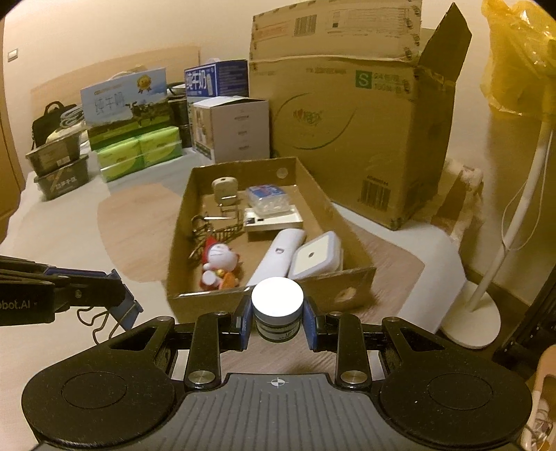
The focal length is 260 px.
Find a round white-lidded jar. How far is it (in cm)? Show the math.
Pixel: (277, 298)
Edge pixels: (274, 277), (284, 341)
Apparent span = sqrt((284 - 274)^2 + (341 - 277)^2) = 65 px
Actual span ≈ 3.5 cm
Distance from the camera = focal length * actual span / apparent span = 260 * 3.5 / 65 = 14.0 cm
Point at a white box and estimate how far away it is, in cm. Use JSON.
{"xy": [230, 127], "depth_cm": 47.8}
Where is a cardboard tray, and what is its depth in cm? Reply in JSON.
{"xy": [342, 290], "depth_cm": 26.0}
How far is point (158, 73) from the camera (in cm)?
60.1
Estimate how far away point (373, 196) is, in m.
0.413
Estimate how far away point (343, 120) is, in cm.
38.6
